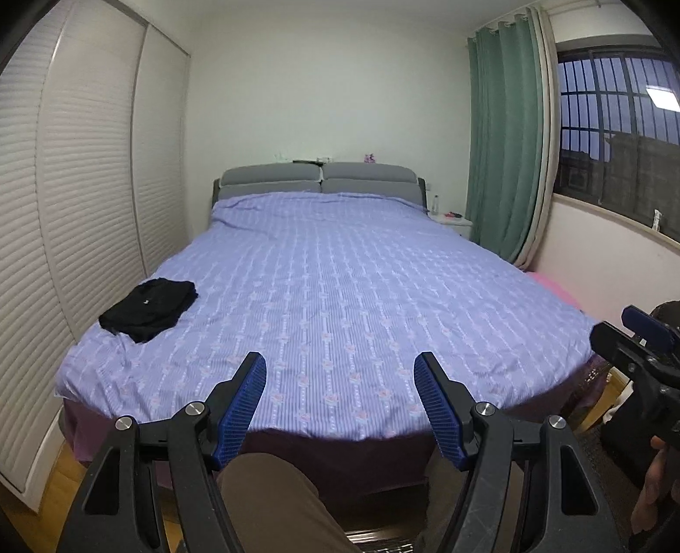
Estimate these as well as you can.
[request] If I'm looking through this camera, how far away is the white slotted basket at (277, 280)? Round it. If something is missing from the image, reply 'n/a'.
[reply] n/a
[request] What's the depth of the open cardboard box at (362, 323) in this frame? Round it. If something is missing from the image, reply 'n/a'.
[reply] n/a
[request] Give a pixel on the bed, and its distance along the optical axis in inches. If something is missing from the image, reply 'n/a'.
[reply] (343, 304), 29 inches
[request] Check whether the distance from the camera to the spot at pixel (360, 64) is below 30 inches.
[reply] no
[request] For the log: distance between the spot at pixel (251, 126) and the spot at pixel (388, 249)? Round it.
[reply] about 74 inches
